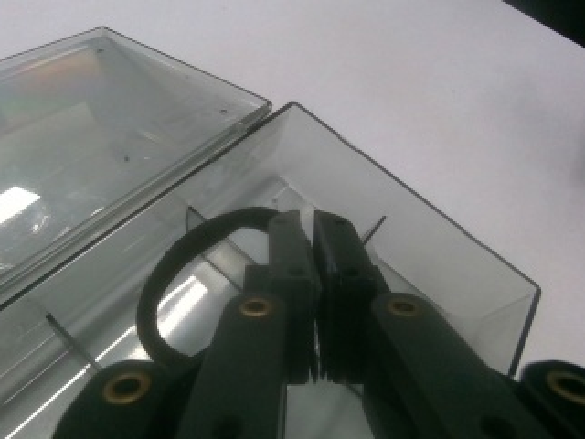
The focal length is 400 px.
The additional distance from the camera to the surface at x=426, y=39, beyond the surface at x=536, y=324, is 12.9 cm.
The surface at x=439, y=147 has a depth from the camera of 25.8 cm.
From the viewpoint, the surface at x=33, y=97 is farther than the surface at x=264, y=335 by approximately 11.7 cm.
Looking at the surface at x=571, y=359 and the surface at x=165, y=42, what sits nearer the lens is the surface at x=571, y=359.
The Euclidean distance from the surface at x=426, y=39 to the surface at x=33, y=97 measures 29.2 cm.
